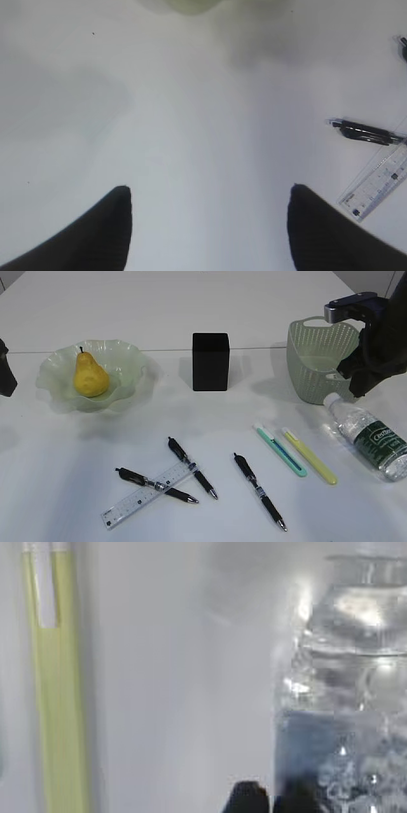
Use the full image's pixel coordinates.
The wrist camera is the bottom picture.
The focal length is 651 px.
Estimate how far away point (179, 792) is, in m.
0.240
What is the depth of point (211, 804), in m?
0.241
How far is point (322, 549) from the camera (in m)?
0.226
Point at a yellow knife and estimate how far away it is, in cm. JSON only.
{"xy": [60, 691], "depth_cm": 22.2}
